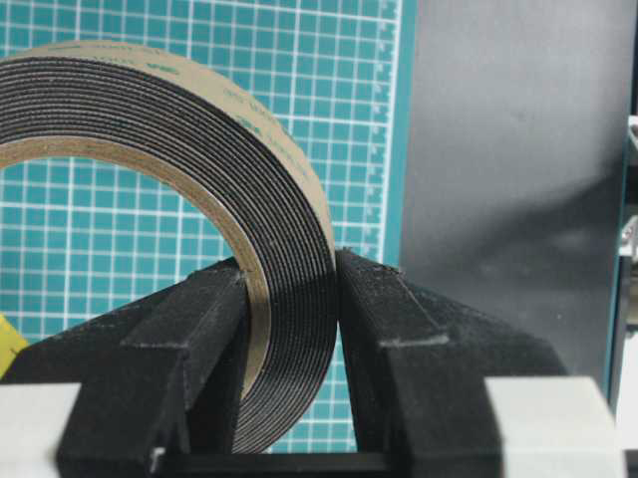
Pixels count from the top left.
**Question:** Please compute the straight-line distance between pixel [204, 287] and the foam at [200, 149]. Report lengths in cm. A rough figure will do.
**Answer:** Approximately 3 cm.

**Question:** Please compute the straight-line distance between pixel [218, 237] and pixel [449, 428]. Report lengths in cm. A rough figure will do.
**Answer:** Approximately 24 cm.

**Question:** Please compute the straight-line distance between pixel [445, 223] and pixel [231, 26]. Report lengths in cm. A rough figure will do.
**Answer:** Approximately 14 cm.

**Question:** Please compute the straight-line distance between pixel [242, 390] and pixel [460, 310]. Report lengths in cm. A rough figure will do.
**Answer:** Approximately 6 cm.

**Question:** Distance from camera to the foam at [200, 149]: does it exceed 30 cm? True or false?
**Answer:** False.

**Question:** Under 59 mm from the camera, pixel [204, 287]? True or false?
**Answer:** False.

